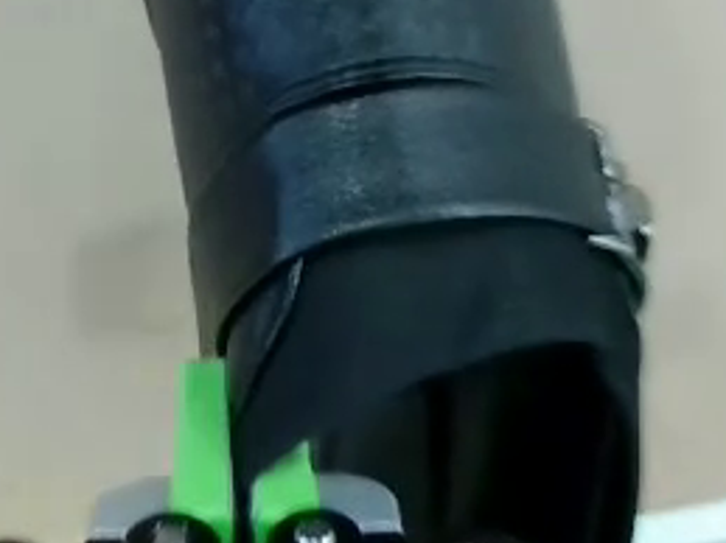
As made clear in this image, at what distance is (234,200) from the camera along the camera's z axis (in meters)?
0.140

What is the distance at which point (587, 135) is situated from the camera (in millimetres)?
144

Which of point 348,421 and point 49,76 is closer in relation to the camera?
point 348,421

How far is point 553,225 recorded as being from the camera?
13.5 centimetres

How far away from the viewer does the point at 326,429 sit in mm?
126

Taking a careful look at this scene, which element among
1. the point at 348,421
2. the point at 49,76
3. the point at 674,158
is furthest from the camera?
the point at 674,158

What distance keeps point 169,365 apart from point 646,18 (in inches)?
6.86

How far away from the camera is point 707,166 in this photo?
12.02 inches

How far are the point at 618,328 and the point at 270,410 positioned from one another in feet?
0.162

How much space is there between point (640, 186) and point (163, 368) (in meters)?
0.153

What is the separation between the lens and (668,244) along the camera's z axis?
1.016 ft

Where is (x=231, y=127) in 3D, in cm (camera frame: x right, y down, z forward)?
(-1.9, -2.0, 14.3)

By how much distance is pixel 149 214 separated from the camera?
28.2 centimetres

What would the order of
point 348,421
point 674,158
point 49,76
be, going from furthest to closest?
1. point 674,158
2. point 49,76
3. point 348,421

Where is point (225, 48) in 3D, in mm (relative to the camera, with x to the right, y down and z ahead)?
(-20, -32, 145)

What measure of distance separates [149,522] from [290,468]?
21 millimetres

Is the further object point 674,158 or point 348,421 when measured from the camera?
point 674,158

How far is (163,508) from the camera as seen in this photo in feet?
0.379

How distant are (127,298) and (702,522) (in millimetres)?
349

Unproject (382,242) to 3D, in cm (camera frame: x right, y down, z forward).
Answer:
(0.3, -0.4, 13.0)

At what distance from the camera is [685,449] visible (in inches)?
13.01

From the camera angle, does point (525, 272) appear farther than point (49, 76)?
No

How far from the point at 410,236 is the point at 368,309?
11 millimetres
